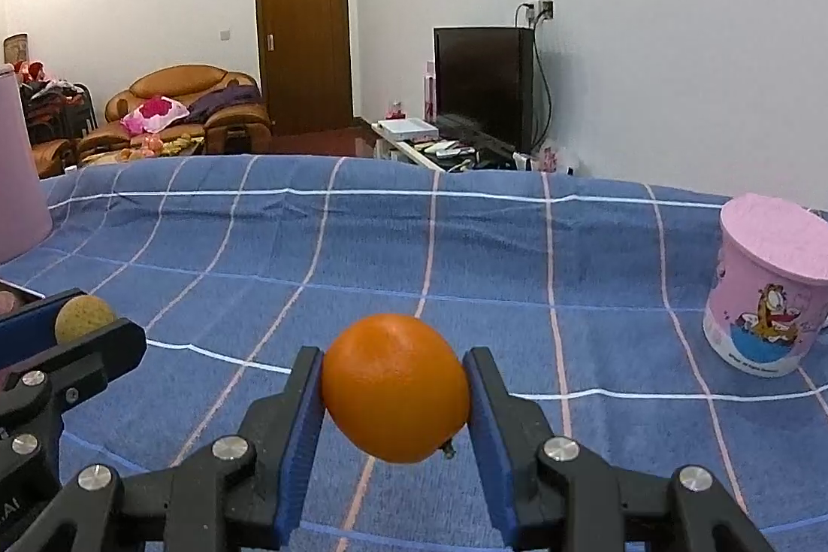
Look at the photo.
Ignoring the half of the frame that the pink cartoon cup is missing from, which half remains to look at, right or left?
right
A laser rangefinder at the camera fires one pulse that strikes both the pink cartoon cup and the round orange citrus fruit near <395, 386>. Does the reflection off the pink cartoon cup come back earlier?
no
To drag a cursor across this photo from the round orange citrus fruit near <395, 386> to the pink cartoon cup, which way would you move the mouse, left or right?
right
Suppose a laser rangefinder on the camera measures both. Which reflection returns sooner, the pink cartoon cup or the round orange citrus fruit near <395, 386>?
the round orange citrus fruit
